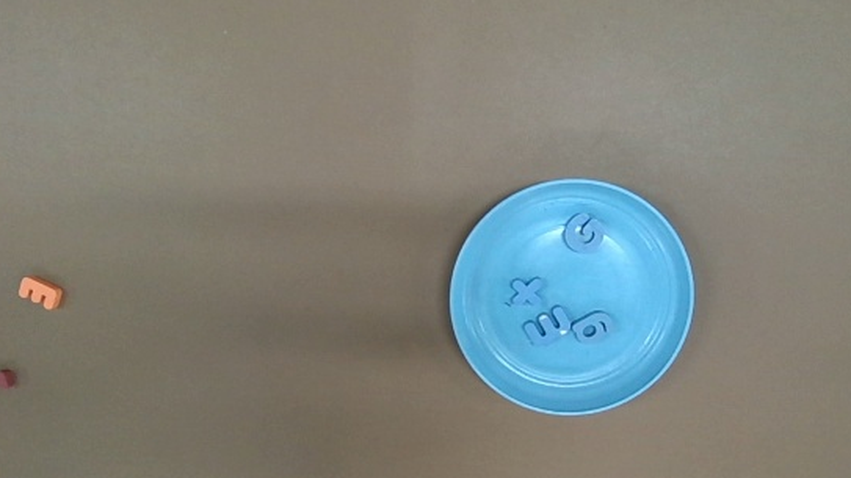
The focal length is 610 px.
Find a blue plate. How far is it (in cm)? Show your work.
Location: (572, 286)
Opposite edges: (450, 296), (693, 296)
Apparent span = 693 - 450 = 243 px
Actual span ≈ 19.7 cm
Depth = focal length * actual span / apparent span = 610 * 19.7 / 243 = 49.5 cm
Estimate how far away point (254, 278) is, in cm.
52.7
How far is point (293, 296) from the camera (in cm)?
52.9
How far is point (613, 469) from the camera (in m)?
0.553
